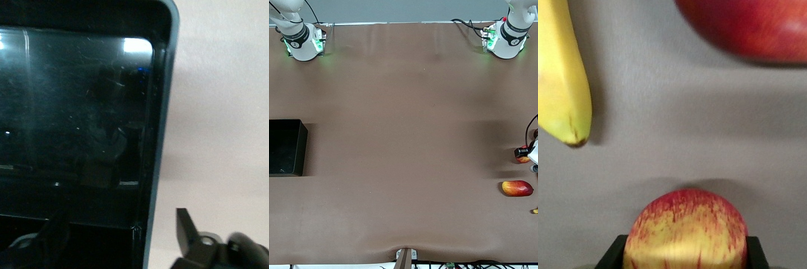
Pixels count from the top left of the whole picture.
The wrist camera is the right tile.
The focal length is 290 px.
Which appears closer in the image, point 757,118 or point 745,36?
point 745,36

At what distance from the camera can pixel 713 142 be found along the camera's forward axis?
7.25 inches

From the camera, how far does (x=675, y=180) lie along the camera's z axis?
0.19 meters

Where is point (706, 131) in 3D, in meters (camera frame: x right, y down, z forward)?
(0.022, -0.002, 0.184)

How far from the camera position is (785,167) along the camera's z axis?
17.9cm

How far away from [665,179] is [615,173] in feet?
0.11

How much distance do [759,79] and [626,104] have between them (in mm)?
86

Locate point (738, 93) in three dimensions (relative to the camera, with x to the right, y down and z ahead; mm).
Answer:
(42, -26, 177)

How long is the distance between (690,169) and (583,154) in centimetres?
7.2

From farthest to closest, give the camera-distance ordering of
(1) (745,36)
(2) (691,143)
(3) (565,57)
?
(2) (691,143), (3) (565,57), (1) (745,36)

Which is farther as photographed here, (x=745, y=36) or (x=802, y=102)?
(x=802, y=102)

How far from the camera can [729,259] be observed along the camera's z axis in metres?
0.12

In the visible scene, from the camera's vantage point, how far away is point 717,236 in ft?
0.41

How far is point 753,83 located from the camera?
17.5cm

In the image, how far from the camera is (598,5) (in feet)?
0.60

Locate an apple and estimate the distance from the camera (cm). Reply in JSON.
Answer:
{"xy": [685, 255], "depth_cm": 12.2}

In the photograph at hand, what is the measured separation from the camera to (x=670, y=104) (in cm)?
18.5

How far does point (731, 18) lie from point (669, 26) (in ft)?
0.20
